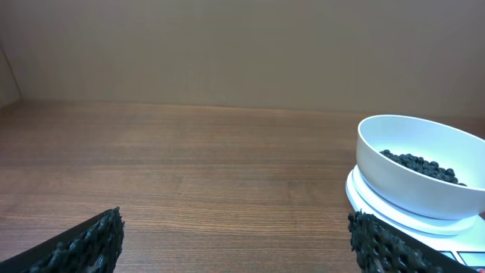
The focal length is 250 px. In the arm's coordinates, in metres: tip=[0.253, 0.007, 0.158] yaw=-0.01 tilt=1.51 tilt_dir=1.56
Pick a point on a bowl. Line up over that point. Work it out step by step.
Bowl: at (413, 178)
Where the gripper would land: below the picture
Offset right in the picture ≈ 0.177 m
Offset up in the picture ≈ 0.128 m
Picture right, in the arm's axes = (cos(yaw), sin(yaw)) = (cos(-0.01), sin(-0.01)) = (1.000, -0.010)
Picture up, in the arm's axes = (-sin(yaw), cos(yaw)) = (0.010, 1.000)
Move = offset right · picture right + offset up · picture up = 0.177 · (1.000, -0.010) + 0.128 · (0.010, 1.000) = (0.178, 0.126) m
Goal = tip + move = (0.253, 0.007) + (0.178, 0.126) = (0.431, 0.133) m
Length of the move = √(0.178² + 0.126²) = 0.218 m
Lined up before the move (within 0.02 m)? 0.218 ≥ 0.02, so no
